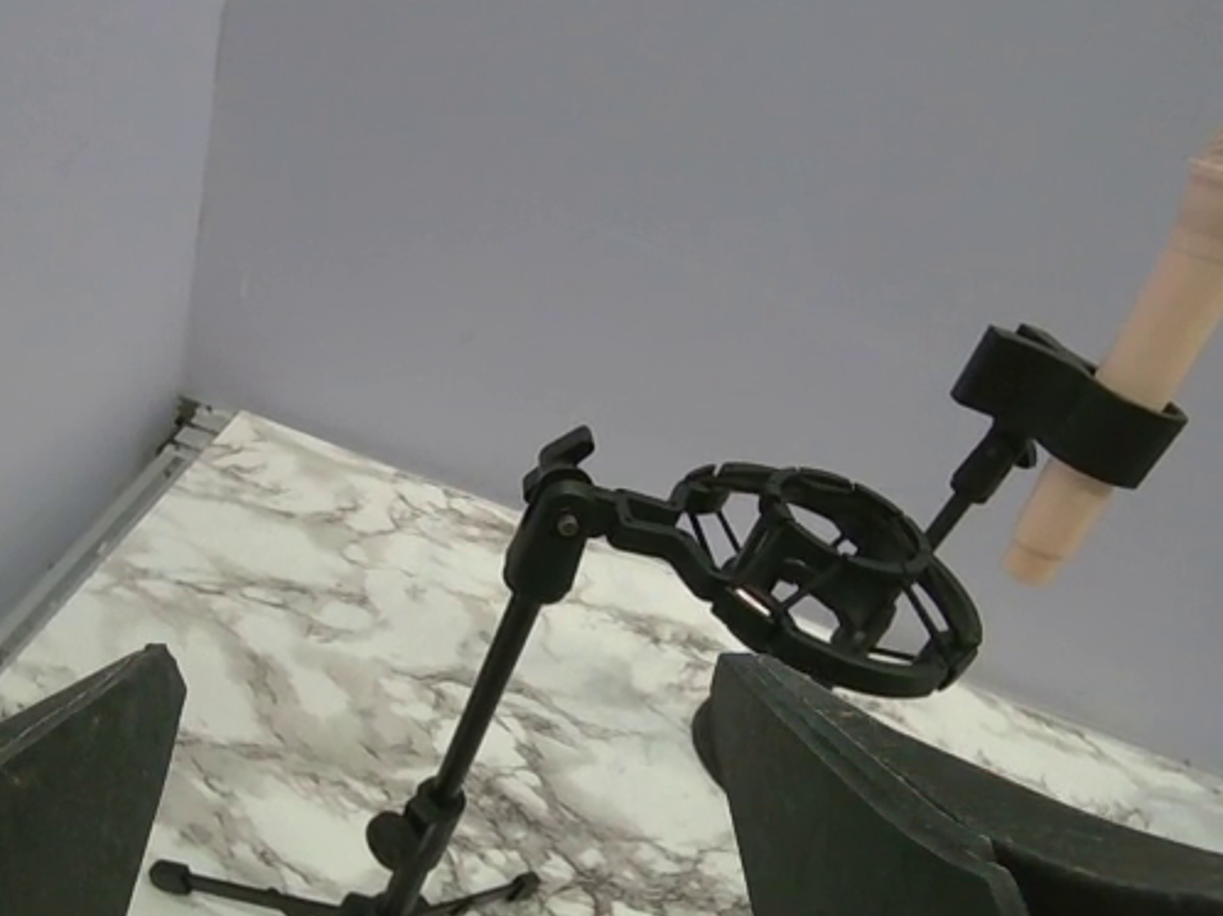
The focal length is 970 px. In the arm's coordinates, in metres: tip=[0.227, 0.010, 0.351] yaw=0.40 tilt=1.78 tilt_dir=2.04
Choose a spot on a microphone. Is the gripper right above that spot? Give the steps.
Microphone: at (1219, 239)
Spot straight below the gripper: below the image
Offset right in the image ≈ 0.311 m
Offset up in the image ≈ 0.296 m
Image right, in the arm's axes = (cos(yaw), sin(yaw)) = (cos(0.40), sin(0.40)) = (0.921, 0.389)
Image up, in the arm's axes = (-sin(yaw), cos(yaw)) = (-0.389, 0.921)
Move = offset right · image right + offset up · image up = 0.311 · (0.921, 0.389) + 0.296 · (-0.389, 0.921) = (0.171, 0.394) m
Goal = tip + move = (0.227, 0.010) + (0.171, 0.394) = (0.398, 0.404) m
Length of the move = √(0.171² + 0.394²) = 0.430 m
Lined up (within 0.02 m)? 0.430 ≥ 0.02, so no
